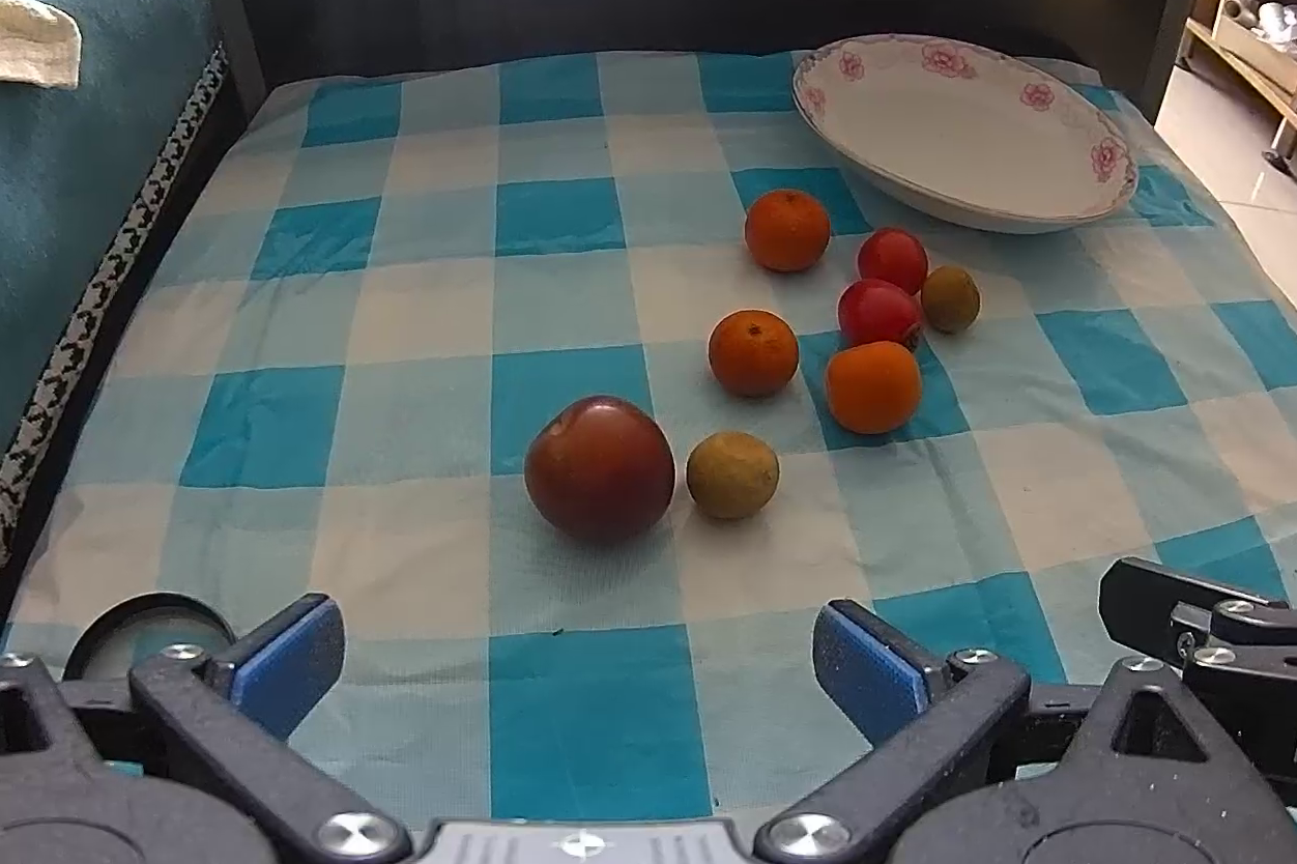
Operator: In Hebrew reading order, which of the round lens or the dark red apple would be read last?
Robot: the round lens
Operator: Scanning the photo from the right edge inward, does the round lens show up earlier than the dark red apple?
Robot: no
